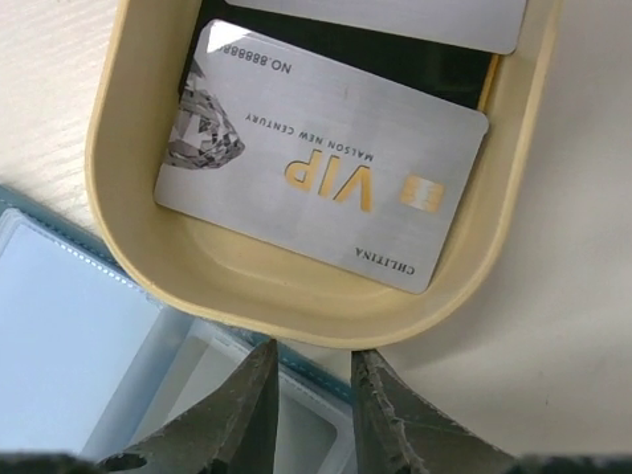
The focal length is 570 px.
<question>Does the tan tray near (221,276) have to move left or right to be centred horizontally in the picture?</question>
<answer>right</answer>
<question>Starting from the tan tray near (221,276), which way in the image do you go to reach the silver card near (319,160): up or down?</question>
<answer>up</answer>
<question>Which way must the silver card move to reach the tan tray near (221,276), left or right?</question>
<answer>left</answer>
